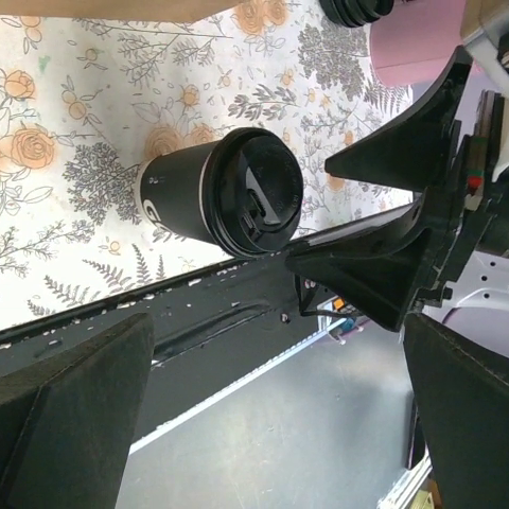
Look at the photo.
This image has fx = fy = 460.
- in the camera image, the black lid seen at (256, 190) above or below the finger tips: above
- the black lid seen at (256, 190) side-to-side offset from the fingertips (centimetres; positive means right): -1.8
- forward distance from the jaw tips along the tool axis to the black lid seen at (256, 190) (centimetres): 14.0
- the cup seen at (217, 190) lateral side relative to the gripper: left
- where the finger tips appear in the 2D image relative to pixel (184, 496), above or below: above
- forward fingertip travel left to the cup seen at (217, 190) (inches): 5.3
